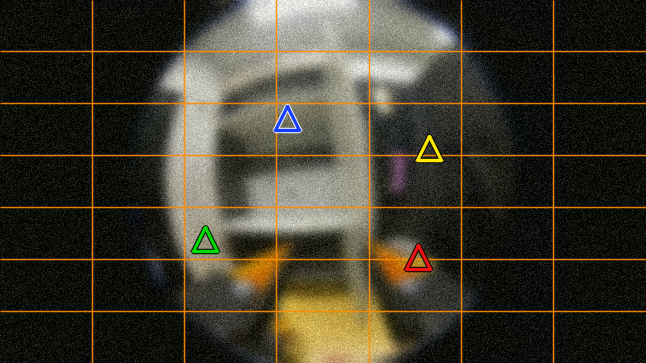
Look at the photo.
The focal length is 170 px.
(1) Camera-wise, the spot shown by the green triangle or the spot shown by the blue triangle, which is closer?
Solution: The spot shown by the green triangle.
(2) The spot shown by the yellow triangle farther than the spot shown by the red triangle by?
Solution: 63.6 centimetres.
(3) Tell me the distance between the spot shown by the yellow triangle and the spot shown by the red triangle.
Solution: 118.8 centimetres.
